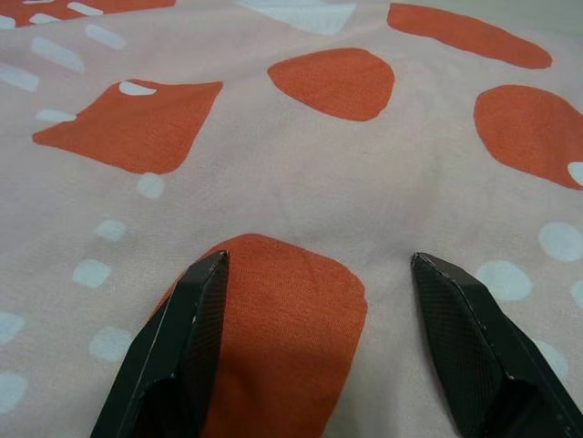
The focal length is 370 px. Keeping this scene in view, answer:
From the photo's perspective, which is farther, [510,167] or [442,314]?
[510,167]

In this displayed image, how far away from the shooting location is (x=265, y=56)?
162mm

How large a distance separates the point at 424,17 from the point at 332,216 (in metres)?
0.12

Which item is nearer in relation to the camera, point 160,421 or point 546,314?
point 160,421

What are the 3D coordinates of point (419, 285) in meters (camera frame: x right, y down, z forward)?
(0.035, 0.020, 0.101)

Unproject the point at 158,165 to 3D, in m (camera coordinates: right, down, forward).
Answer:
(-0.043, -0.015, 0.122)

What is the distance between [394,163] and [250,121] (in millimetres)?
52

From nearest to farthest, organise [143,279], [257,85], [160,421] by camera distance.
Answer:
[160,421], [143,279], [257,85]

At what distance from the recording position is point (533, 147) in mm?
131

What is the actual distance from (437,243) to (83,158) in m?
0.12

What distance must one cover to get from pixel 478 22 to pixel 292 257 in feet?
0.49

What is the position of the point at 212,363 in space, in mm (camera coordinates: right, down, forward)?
(-18, 34, 85)

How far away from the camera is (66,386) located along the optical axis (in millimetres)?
89

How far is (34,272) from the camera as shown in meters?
0.10

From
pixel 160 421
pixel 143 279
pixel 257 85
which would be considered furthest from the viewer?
pixel 257 85

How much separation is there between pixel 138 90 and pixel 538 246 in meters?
0.15

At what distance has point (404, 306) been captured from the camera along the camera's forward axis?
4.00 inches

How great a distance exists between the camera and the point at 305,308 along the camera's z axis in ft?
0.32

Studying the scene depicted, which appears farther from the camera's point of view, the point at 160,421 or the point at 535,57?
the point at 535,57

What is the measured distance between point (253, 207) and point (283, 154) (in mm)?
23

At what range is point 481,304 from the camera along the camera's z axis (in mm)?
78

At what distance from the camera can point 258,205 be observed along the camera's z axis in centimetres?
11.5

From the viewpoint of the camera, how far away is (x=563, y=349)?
0.10 metres
